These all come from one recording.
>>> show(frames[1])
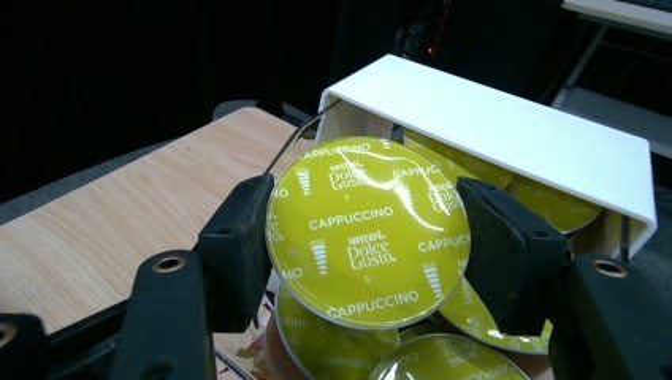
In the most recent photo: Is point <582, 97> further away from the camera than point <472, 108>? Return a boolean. true
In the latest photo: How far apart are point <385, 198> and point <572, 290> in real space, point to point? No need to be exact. 4 cm
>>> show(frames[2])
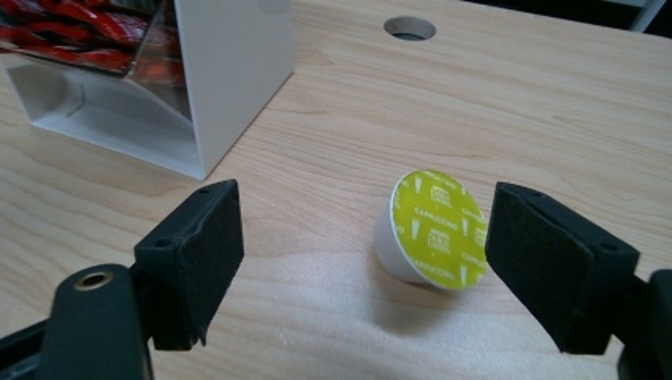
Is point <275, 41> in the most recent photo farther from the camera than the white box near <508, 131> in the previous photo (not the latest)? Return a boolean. true
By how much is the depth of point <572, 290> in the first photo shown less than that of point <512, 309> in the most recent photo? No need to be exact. 10 cm
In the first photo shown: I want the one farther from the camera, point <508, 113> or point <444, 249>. point <508, 113>
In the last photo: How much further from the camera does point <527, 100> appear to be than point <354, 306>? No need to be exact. 10 cm
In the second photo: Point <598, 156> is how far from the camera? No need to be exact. 23 cm
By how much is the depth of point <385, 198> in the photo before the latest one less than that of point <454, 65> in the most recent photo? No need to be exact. 20 cm
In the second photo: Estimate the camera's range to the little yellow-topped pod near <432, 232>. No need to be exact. 15 cm
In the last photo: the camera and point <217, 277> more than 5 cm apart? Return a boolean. true
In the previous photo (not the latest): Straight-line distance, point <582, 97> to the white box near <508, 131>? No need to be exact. 164 cm
